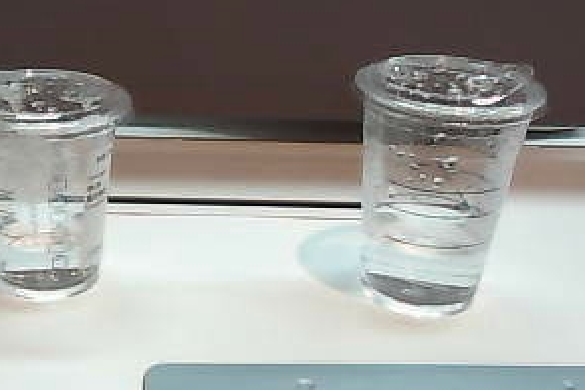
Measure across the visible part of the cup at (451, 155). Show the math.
Real size ≈ 13.9 cm
Endpoints: (451, 58), (451, 313)
Size in pixels = 313 − 58 = 255 px
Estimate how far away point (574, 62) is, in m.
0.705
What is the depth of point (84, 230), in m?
0.485
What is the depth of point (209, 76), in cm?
70.4
